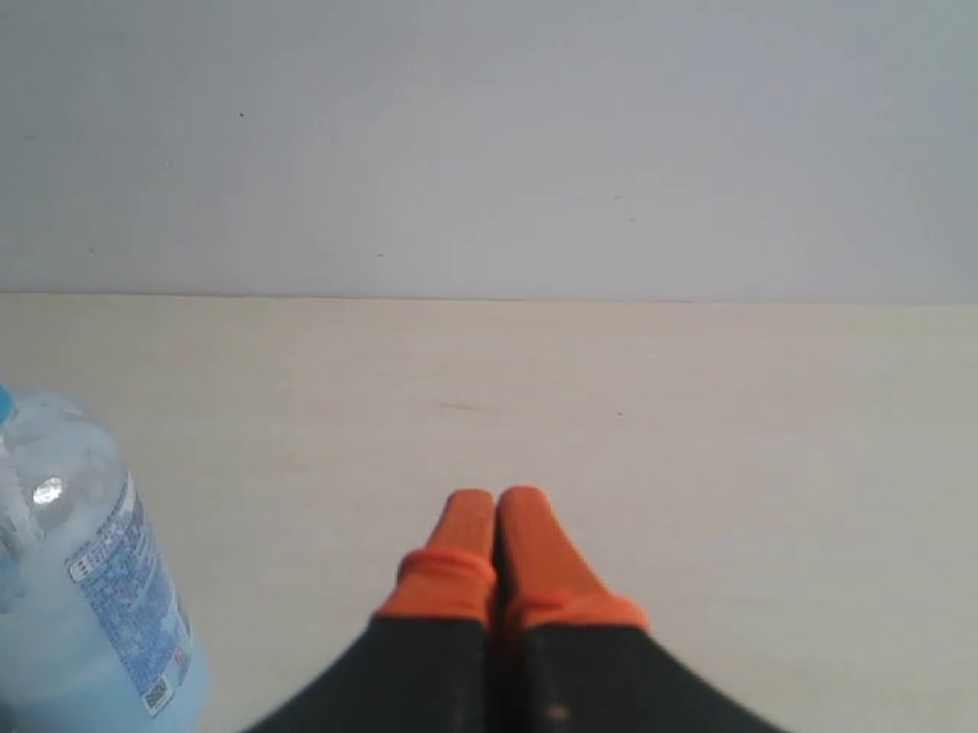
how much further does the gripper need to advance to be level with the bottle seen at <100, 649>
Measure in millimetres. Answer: Roughly 136 mm.
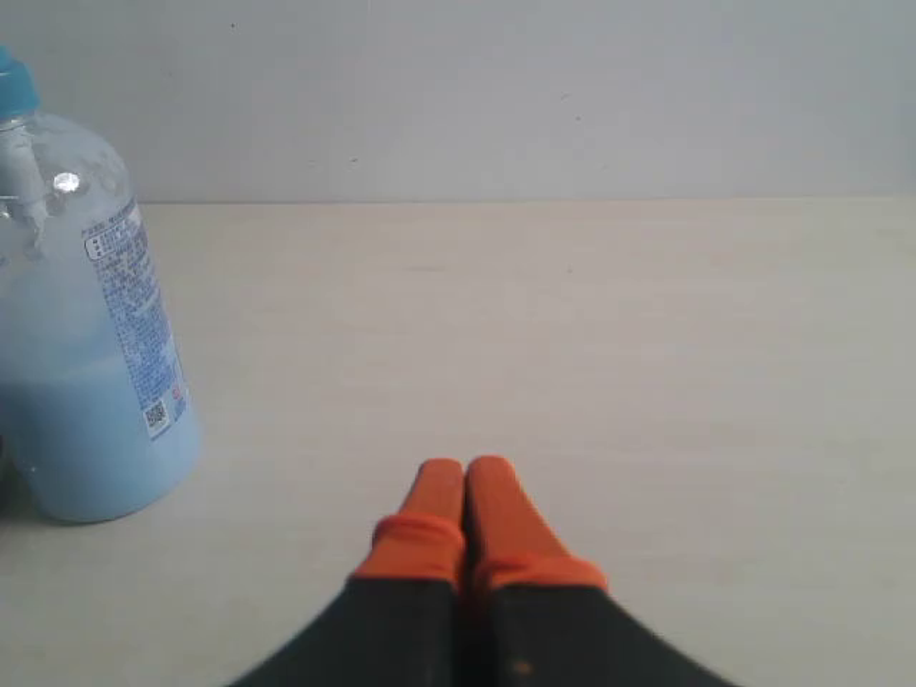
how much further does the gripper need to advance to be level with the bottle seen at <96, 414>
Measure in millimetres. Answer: Roughly 192 mm.
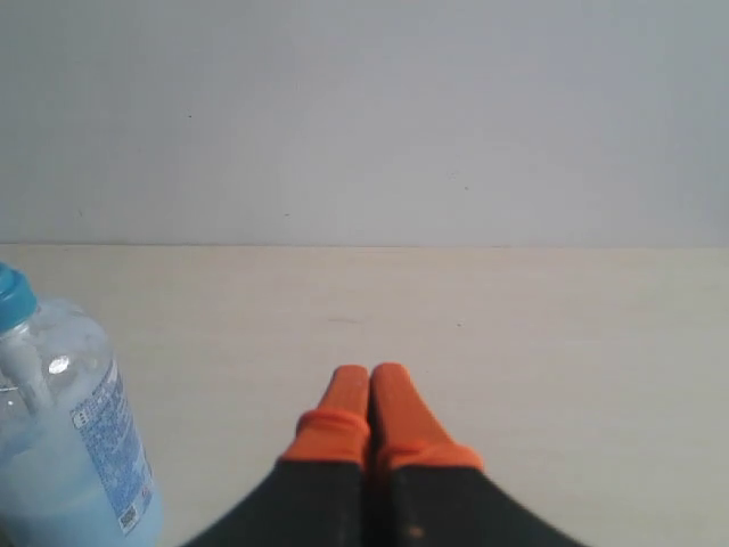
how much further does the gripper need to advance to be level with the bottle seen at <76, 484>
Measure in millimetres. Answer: Roughly 145 mm.
